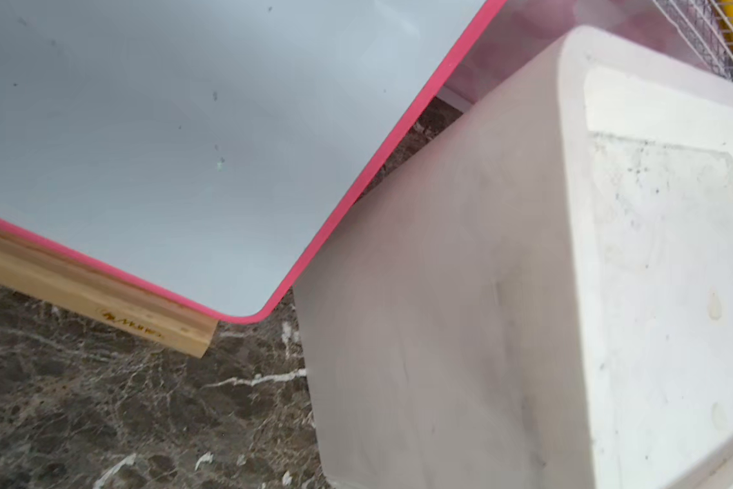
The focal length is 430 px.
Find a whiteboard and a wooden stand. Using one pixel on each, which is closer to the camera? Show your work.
Whiteboard: pixel (144, 71), depth: about 17.5 cm
Wooden stand: pixel (101, 294), depth: about 23.8 cm
Depths: 17.5 < 23.8
Answer: whiteboard
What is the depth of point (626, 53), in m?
0.170
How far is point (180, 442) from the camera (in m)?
0.297
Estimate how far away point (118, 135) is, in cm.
19.4
